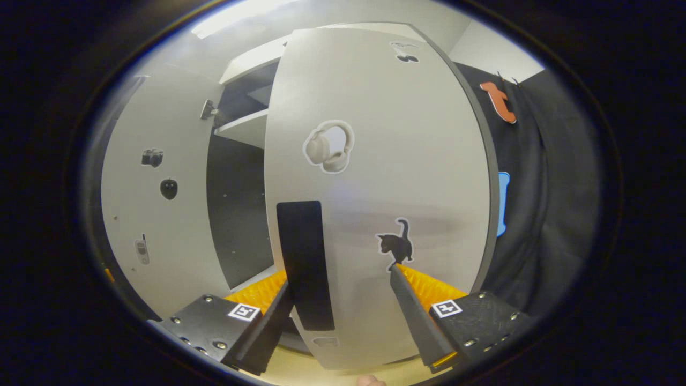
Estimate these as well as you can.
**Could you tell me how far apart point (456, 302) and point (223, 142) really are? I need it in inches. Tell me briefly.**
Best guess: 19.5 inches.

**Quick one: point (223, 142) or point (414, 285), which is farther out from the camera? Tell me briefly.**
Point (223, 142) is farther.

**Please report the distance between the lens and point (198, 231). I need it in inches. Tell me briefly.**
It's 9.4 inches away.

